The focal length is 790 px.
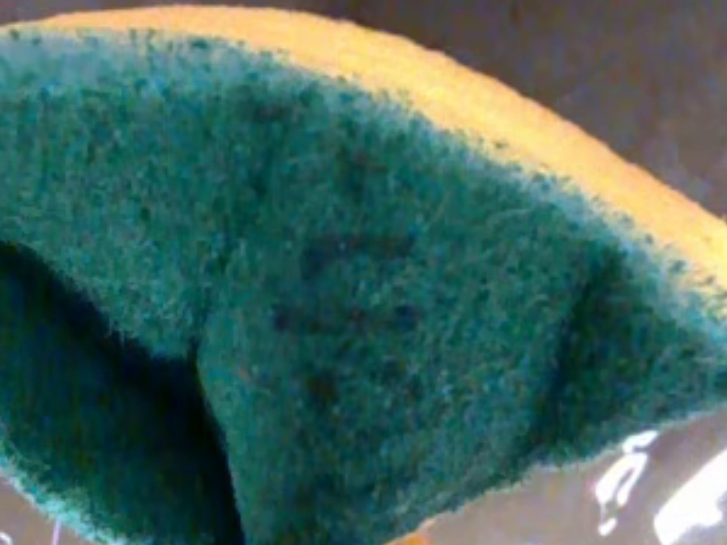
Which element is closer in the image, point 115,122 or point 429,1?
point 115,122

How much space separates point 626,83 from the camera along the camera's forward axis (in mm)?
133

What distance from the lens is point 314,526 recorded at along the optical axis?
0.227ft

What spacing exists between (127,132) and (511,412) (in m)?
0.040

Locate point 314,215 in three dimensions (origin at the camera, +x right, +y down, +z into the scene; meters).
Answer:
(-0.004, -0.005, 0.063)

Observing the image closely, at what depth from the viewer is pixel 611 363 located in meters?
0.067

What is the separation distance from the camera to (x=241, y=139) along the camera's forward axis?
0.205 feet

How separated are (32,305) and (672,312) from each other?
5.5cm

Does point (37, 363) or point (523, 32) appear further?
point (523, 32)

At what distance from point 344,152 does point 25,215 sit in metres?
0.028

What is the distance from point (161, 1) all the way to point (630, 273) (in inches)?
3.39

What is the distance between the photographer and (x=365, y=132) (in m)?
0.061

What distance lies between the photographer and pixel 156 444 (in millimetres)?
75

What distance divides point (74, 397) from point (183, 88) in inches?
1.25

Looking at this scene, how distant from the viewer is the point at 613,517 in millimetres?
163

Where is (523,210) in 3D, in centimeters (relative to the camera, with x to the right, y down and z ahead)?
(1.2, -0.5, 6.3)

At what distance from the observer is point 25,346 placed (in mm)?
71

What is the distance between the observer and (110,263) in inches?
2.68

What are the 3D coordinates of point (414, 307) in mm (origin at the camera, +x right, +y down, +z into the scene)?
(4, 3, 65)

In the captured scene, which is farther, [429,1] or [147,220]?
[429,1]
